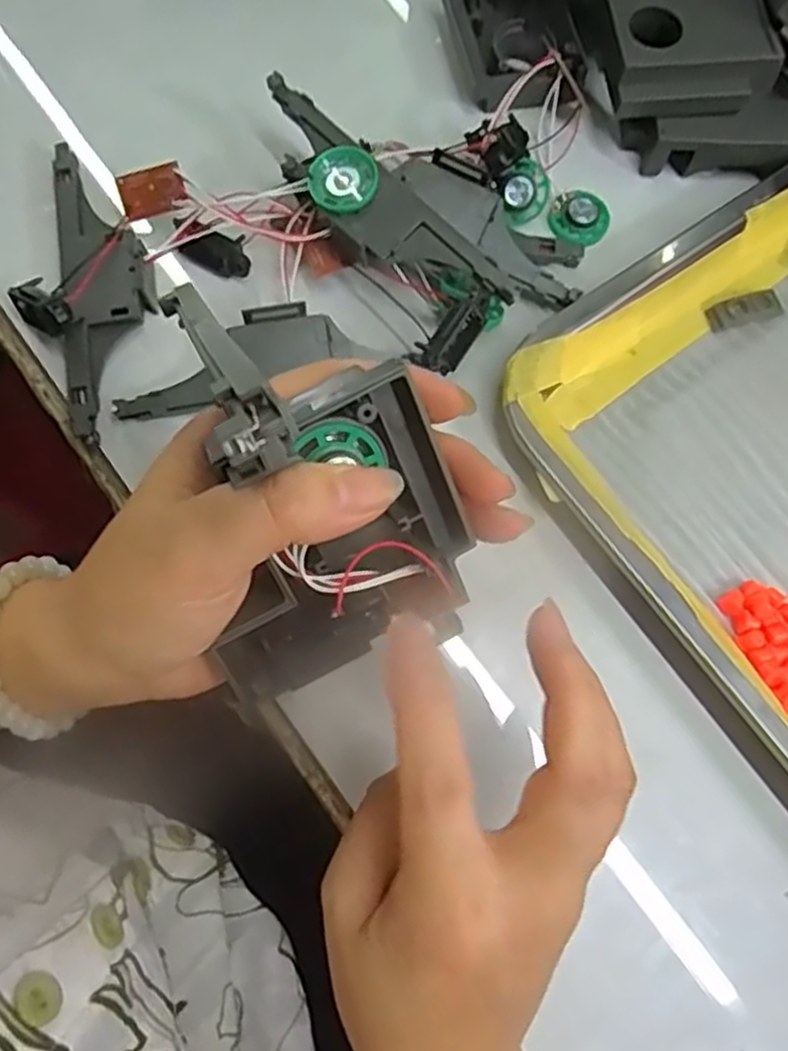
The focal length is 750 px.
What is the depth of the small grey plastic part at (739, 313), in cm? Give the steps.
Edge pixels: (706, 319), (780, 302)
Physical size ≈ 3.5 cm
Size in pixels = √((780 - 706)² + (319 - 302)²) = 76 px
Distance = focal length · physical size / size in pixels = 750 · 3.5 / 76 = 34.5 cm
